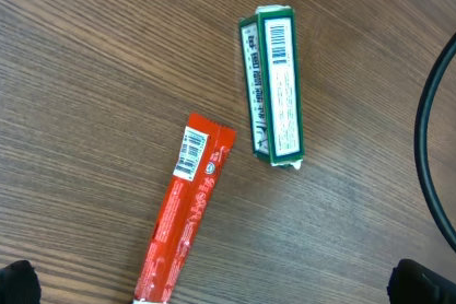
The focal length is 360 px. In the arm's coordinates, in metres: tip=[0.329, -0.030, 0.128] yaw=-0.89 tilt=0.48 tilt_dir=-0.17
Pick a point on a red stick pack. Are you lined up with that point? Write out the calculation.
Red stick pack: pixel (209, 137)
Spot straight below the gripper: (134, 175)
Gap right in the picture ≈ 0.049 m
Gap up in the picture ≈ 0.023 m
Picture right, in the arm's axes = (cos(yaw), sin(yaw)) = (cos(-0.89), sin(-0.89)) = (0.629, -0.777)
Picture up, in the arm's axes = (-sin(yaw), cos(yaw)) = (0.777, 0.629)
Move = gap right × picture right + gap up × picture up = 0.049 × (0.629, -0.777) + 0.023 × (0.777, 0.629) = (0.049, -0.024) m
Target = tip + move = (0.329, -0.030) + (0.049, -0.024) = (0.378, -0.054) m
Distance to move = √(0.049² + (-0.024)²) = 0.055 m
Lined up (within 0.02 m)? 0.055 ≥ 0.02, so no
